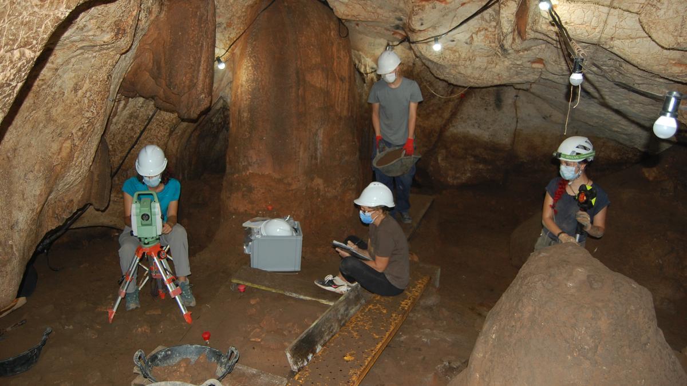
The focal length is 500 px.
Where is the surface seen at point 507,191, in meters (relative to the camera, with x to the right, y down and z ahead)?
(2.98, -0.02, 9.13)

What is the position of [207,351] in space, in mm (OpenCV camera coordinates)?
(-1157, 1355, 4281)

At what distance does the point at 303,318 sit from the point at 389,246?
44.2 inches

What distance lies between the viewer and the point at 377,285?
5109 millimetres

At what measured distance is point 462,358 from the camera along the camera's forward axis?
4.57 metres

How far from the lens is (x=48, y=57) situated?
3.89 meters

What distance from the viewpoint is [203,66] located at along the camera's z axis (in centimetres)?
551

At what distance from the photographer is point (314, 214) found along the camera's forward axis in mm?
6609

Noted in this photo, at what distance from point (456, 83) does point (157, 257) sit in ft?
16.2

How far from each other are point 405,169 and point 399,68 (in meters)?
1.24

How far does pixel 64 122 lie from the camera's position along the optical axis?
14.6 feet

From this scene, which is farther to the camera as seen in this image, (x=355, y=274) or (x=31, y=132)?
(x=355, y=274)

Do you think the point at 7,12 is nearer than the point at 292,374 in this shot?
Yes

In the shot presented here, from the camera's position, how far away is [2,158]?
3996mm

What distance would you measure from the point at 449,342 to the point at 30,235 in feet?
13.4

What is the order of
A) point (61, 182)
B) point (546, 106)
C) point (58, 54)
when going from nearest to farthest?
point (58, 54), point (61, 182), point (546, 106)

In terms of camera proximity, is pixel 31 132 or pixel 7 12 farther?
pixel 31 132

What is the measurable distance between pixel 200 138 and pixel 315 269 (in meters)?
3.94

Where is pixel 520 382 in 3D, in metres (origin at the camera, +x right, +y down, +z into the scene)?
(0.99, 1.07, 2.82)

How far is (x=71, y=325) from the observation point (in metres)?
5.02

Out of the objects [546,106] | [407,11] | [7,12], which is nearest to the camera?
[7,12]

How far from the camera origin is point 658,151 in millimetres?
7023

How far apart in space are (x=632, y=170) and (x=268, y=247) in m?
5.37
